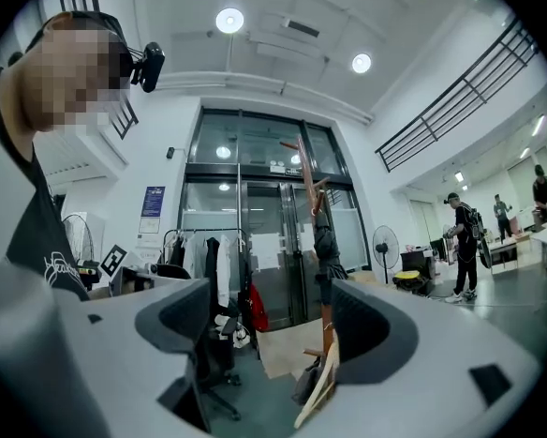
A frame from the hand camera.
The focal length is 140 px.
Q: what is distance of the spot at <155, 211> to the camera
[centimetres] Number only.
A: 147.7
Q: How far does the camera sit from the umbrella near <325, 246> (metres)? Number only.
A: 0.380
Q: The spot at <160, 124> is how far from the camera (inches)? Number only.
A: 69.8
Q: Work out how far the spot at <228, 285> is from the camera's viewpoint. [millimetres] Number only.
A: 1289
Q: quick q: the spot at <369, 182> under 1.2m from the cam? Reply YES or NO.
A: NO
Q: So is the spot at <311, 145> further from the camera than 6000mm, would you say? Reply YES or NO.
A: NO
